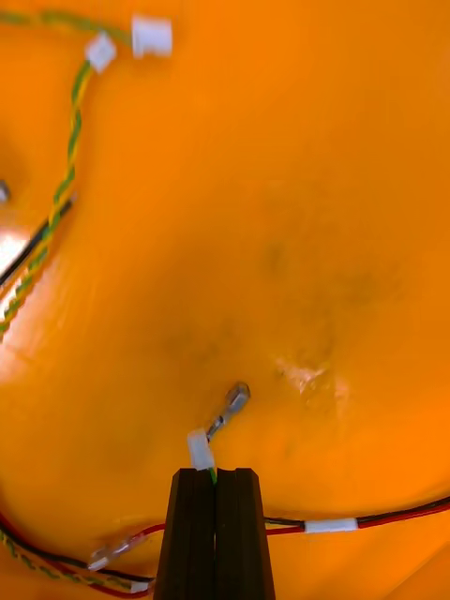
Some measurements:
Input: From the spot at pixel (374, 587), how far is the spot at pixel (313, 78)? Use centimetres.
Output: 22.3 cm or so.
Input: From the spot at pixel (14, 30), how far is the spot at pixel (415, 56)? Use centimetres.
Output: 8.9 cm or so.
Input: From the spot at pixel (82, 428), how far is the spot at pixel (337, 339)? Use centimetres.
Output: 8.7 cm or so.
